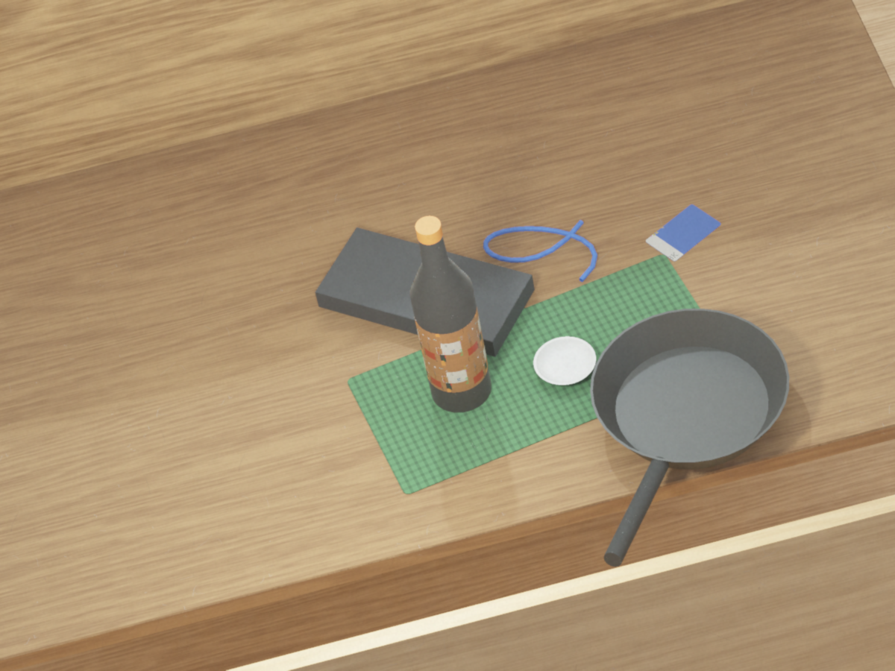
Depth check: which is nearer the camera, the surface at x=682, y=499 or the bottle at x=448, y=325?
bottle at x=448, y=325
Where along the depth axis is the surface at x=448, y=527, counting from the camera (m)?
3.4
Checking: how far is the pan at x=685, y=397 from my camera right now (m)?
3.5
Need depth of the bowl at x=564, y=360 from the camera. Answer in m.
3.5
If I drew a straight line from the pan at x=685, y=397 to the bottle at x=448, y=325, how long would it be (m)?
0.3
